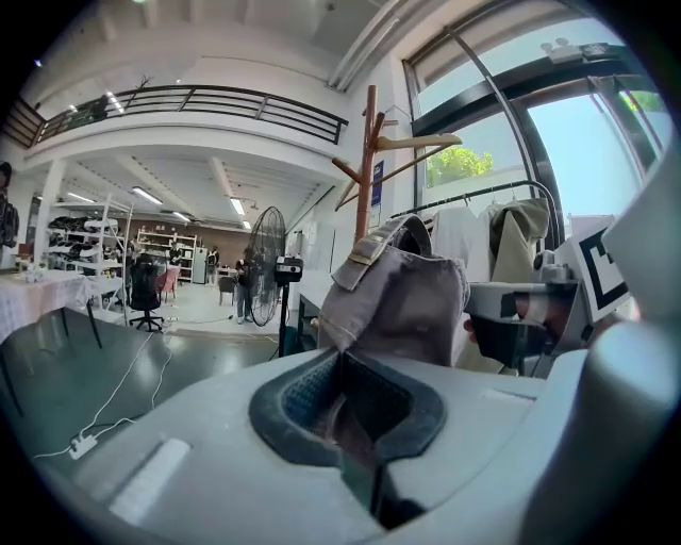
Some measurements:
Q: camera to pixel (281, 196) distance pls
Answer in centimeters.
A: 339.9 cm.
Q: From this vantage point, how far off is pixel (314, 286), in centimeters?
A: 198.7 cm.
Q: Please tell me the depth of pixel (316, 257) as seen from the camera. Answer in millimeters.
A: 2150 mm.
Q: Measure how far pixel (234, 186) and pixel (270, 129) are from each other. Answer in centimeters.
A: 192.1 cm.
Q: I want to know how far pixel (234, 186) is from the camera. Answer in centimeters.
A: 286.6 cm.
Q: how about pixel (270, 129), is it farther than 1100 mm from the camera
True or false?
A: True.
